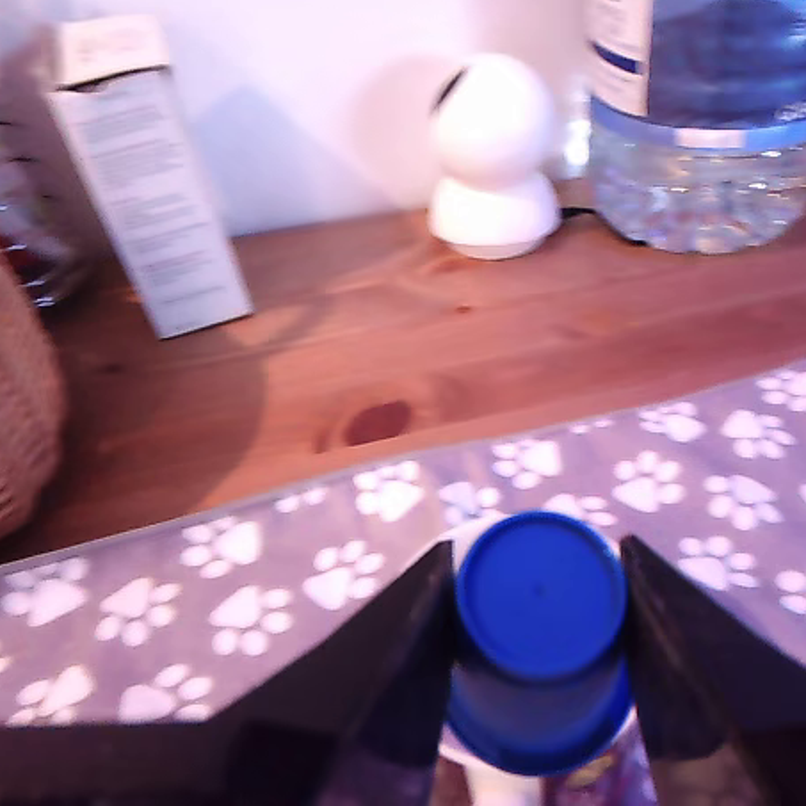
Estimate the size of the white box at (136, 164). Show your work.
Real size ≈ 16.3 cm
Endpoints: (89, 21), (191, 330)
Apparent size = √((191 - 89)² + (330 - 21)²) = 325 px
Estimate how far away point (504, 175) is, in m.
0.477
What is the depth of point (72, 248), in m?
0.492
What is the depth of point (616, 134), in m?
0.471
